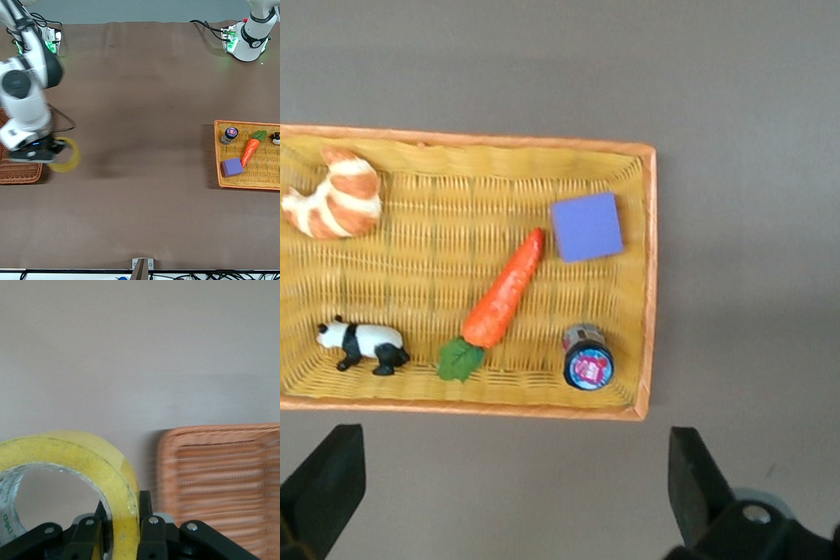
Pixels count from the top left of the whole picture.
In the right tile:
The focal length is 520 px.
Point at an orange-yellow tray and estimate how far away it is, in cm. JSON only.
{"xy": [640, 297], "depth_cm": 53.1}
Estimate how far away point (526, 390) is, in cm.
56.3
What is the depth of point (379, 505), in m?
0.61
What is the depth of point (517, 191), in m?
0.57
